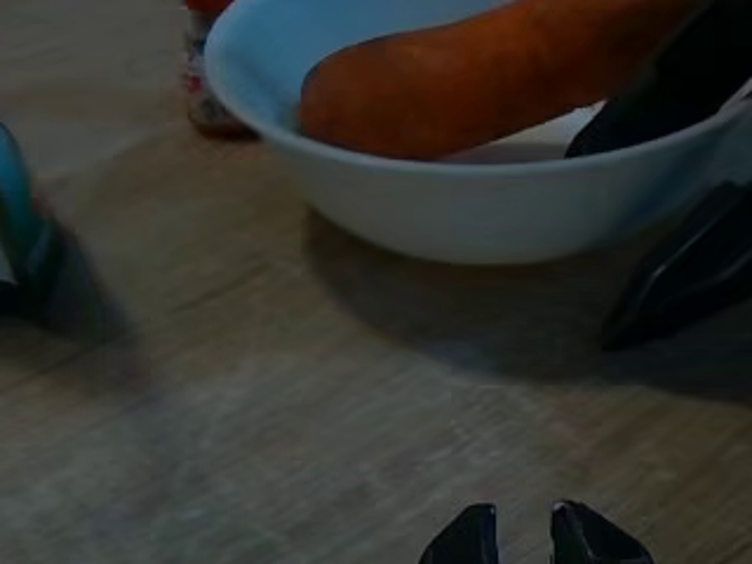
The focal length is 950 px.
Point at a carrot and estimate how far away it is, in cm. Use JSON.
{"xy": [433, 92], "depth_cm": 24.5}
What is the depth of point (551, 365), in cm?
23.5
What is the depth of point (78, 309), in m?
0.259
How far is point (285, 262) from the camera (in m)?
0.269
